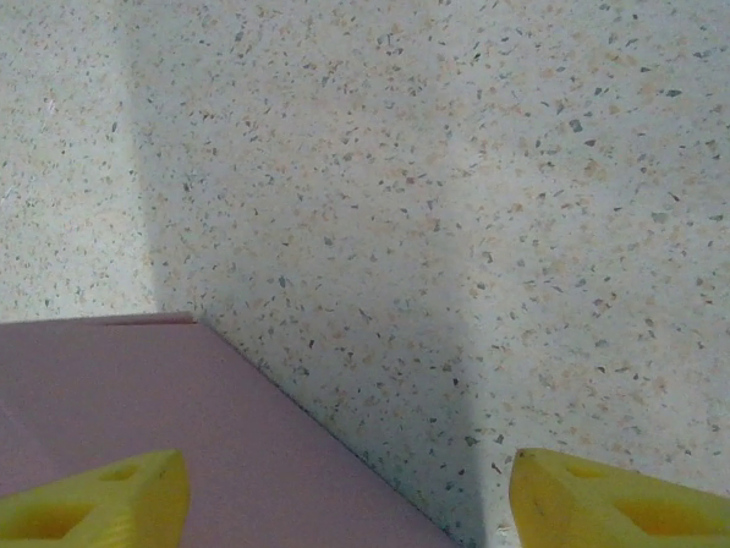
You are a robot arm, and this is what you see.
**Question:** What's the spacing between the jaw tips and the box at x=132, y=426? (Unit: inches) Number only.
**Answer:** 2.7

